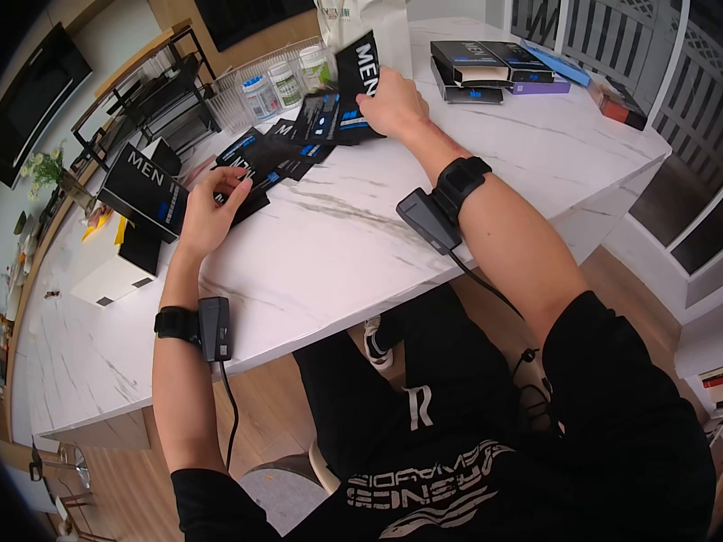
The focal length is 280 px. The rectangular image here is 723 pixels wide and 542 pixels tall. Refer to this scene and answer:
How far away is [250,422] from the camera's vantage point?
3.291 feet

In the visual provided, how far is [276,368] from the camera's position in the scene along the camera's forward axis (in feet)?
3.577

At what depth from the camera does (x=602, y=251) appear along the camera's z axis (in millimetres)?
929

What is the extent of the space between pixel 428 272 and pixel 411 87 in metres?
0.223

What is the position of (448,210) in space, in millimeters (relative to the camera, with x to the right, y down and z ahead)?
(84, -60, 259)

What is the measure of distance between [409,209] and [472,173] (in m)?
0.072

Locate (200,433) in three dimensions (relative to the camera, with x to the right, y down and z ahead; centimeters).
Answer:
(-18.7, 18.3, 23.9)

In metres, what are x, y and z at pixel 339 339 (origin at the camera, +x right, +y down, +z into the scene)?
(-0.051, 0.157, 0.621)

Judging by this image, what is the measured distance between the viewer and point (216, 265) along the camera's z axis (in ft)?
1.123

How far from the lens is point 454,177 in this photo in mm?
241

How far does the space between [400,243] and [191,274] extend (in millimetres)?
243

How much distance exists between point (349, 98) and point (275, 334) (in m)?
0.334

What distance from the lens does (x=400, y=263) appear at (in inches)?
11.56

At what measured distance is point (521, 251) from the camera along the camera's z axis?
0.218 meters

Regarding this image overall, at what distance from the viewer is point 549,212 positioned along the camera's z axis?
0.923 ft

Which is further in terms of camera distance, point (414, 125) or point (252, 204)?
point (252, 204)

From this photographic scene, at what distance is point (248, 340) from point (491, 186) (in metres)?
0.300

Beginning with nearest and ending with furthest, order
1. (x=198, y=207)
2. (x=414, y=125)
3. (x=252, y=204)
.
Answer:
(x=414, y=125) < (x=198, y=207) < (x=252, y=204)

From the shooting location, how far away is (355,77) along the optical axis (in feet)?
1.072

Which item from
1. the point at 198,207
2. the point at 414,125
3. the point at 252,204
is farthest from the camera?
the point at 252,204

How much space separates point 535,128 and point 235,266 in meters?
0.497

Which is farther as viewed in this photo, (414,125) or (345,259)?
(345,259)
